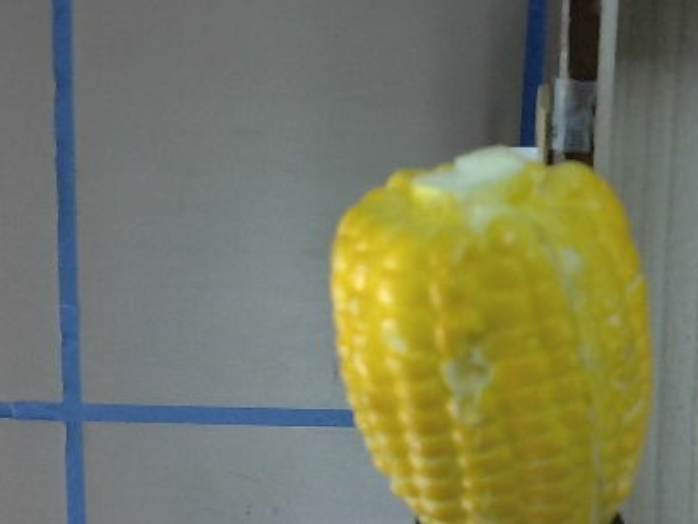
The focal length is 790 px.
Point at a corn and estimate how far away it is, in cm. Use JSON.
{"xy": [490, 295], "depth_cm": 11.2}
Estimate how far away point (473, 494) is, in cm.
11.9
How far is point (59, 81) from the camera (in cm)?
40.9
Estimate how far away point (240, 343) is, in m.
0.430
